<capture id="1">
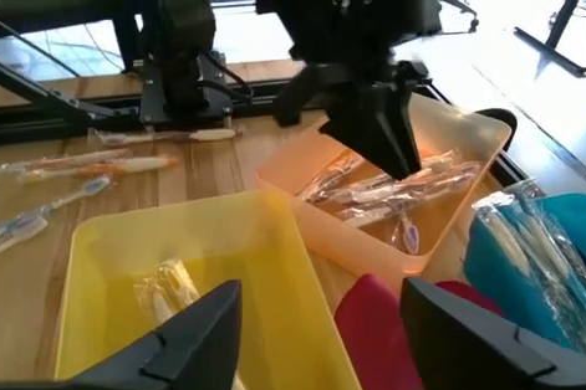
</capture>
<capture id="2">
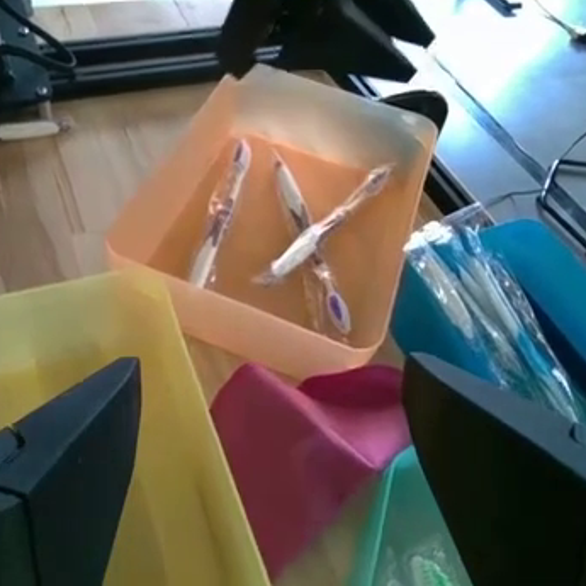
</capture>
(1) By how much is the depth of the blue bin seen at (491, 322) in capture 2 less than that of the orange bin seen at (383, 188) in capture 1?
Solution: 0.092 m
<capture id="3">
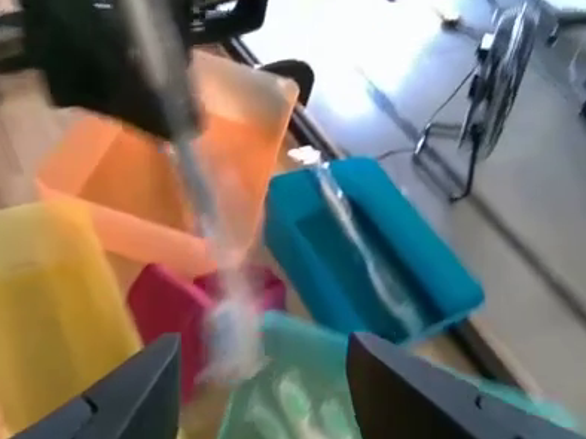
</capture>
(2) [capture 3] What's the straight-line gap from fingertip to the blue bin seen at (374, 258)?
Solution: 0.380 m
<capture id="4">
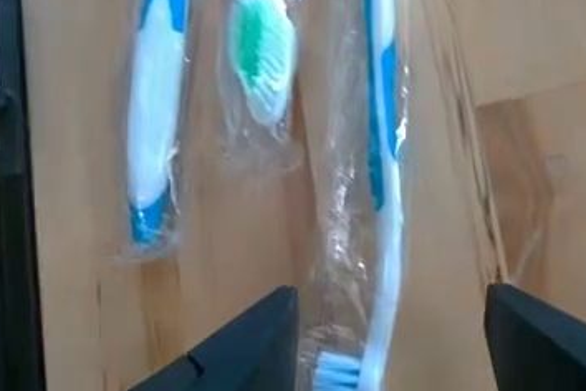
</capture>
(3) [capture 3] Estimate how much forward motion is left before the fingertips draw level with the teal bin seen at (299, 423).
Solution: 0.204 m
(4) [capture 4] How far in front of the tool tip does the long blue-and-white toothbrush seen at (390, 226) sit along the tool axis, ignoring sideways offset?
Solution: 0.026 m
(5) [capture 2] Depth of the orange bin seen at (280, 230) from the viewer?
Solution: 0.454 m
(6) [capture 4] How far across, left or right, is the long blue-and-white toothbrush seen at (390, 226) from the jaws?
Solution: 0.001 m to the left
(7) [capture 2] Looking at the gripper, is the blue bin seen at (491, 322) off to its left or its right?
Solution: right
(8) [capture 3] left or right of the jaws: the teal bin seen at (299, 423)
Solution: right
